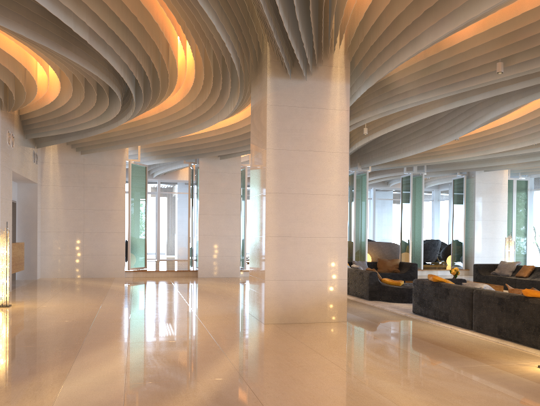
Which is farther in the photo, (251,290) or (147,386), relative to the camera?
(251,290)

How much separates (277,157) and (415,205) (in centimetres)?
1261

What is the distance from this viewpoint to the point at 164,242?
2531 cm

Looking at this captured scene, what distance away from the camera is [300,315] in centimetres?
867

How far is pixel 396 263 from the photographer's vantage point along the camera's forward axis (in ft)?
52.8

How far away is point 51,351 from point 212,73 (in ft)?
16.1

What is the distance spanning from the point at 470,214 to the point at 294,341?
48.3ft

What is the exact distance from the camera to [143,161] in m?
19.6

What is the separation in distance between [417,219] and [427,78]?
446 inches

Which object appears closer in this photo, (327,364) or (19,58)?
(327,364)

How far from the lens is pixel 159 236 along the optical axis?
25.1 m

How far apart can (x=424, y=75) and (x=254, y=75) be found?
8.65 ft

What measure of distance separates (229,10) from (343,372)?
4123 mm

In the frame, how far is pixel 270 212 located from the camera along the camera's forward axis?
8.65m

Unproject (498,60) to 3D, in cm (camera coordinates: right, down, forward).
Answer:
(314, -195, 828)

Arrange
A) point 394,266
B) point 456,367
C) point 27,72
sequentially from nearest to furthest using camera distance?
1. point 456,367
2. point 27,72
3. point 394,266

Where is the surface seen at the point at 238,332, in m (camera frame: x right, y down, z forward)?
(-0.41, 1.68, 7.78)

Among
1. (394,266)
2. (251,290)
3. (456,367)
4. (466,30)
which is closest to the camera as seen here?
(456,367)

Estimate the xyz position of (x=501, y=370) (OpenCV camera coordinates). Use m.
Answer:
(2.22, 1.60, 5.59)

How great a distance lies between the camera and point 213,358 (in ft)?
20.1

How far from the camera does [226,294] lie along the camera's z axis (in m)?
12.8

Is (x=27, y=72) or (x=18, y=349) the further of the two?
(x=27, y=72)

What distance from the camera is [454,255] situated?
20856 mm
